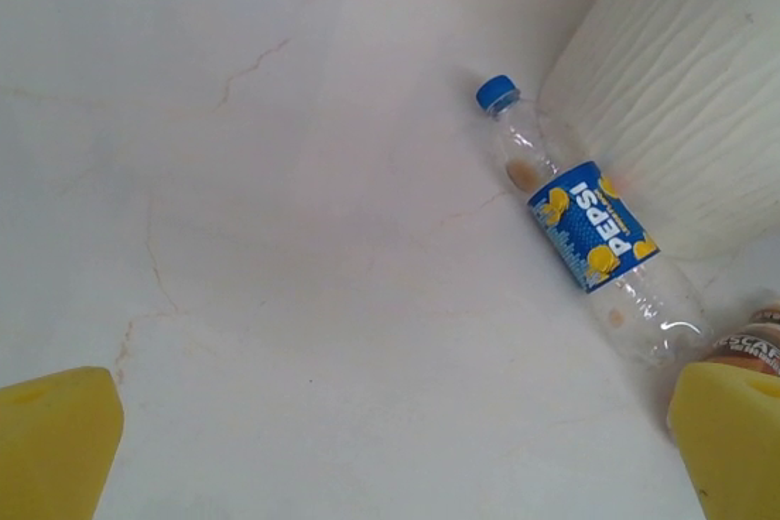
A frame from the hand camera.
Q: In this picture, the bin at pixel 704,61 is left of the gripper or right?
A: right
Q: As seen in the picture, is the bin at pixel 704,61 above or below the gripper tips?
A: above
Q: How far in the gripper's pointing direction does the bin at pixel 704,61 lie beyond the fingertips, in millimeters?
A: 247 millimeters
